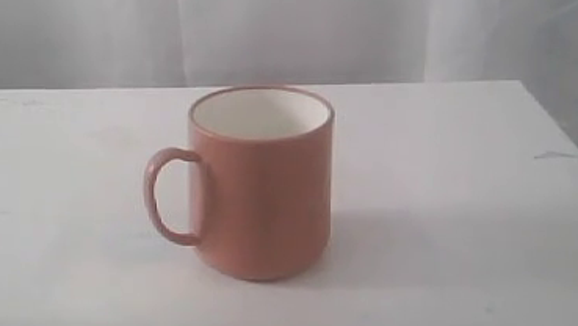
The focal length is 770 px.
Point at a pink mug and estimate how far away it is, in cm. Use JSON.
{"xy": [256, 179], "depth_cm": 41.4}
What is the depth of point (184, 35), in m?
0.791
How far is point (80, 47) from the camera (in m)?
0.803
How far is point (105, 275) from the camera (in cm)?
46.6
